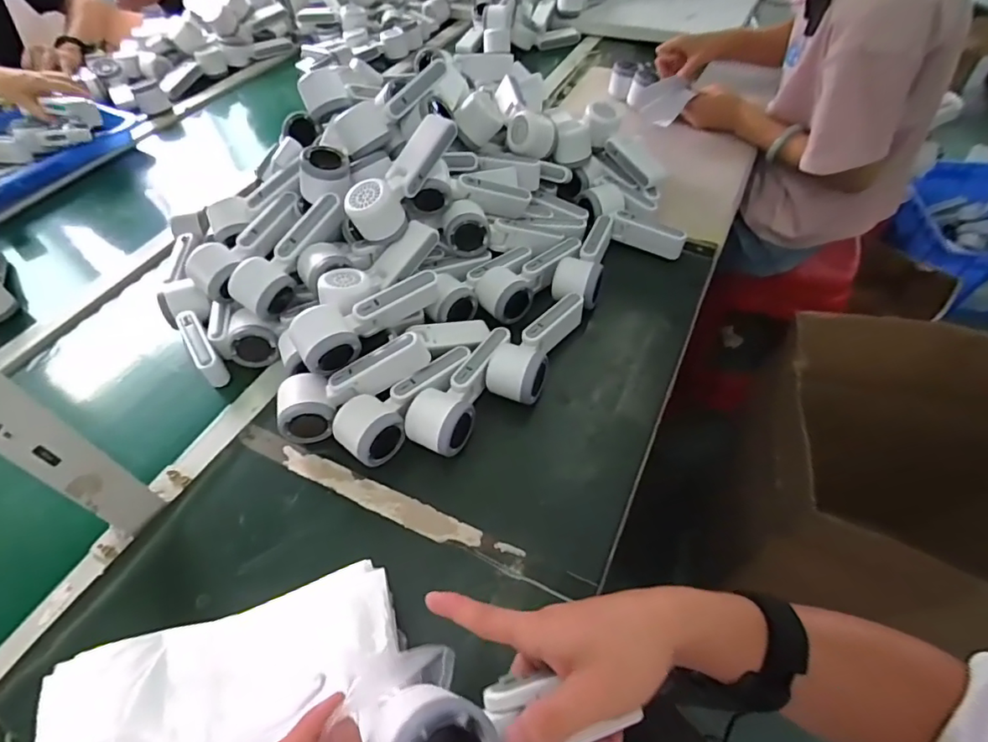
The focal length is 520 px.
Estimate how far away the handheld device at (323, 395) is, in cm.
54.5
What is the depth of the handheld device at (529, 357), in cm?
59.4
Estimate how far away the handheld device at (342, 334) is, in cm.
55.5
